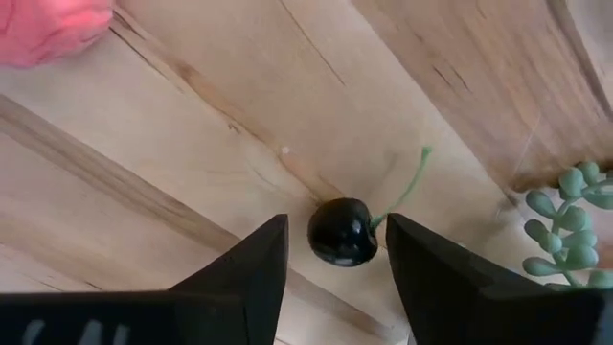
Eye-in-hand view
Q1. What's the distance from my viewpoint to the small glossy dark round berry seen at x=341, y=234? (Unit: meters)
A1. 0.11 meters

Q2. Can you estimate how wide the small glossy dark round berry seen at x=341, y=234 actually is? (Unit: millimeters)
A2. 24 millimeters

